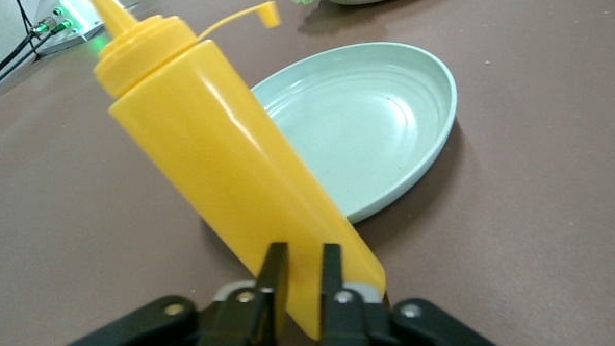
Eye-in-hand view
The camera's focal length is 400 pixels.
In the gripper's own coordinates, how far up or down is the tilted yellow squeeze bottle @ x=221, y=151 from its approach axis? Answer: 50 mm up
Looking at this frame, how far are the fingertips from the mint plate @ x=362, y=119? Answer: 155 mm
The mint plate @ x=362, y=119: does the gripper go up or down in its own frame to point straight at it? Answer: up
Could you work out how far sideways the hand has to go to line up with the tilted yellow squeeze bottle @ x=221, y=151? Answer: 31 mm to the left
